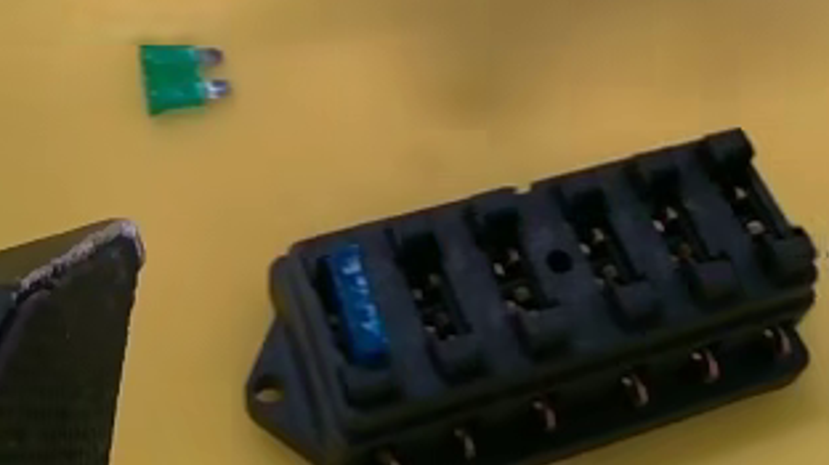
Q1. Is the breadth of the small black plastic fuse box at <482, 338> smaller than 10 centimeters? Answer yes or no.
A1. yes

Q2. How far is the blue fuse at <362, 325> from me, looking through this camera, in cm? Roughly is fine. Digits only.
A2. 18

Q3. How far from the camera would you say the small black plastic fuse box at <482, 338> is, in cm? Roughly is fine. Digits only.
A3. 18

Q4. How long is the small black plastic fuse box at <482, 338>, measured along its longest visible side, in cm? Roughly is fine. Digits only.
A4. 11

